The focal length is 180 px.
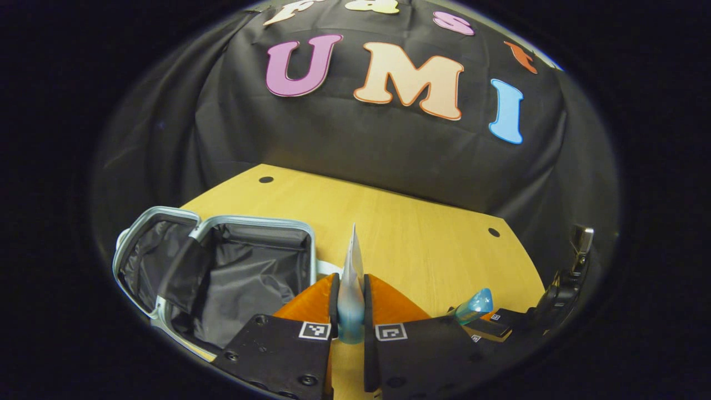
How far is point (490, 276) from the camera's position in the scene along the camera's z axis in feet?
0.989

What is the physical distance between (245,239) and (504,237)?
760 mm

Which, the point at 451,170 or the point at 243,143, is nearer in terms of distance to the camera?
the point at 451,170

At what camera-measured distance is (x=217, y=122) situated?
1.904 ft

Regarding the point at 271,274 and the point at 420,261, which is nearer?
the point at 271,274

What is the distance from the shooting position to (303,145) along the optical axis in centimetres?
60.6

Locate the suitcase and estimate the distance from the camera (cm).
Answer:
[223, 266], 24.1 cm

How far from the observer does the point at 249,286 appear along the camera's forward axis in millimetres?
228

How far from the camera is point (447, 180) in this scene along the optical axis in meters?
0.552

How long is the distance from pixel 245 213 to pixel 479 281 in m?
0.607

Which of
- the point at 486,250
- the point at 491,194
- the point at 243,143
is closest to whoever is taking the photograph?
the point at 486,250

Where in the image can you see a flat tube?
(351, 289)

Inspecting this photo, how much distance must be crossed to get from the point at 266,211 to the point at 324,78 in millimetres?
496

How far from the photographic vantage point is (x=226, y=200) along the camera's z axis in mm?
441

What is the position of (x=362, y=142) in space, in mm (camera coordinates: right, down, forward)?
(27, -225, 549)

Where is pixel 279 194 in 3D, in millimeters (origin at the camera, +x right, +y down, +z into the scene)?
(-234, -30, 519)

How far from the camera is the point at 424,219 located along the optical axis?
1.631 ft

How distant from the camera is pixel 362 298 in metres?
0.092

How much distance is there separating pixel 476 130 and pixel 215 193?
89.2 cm
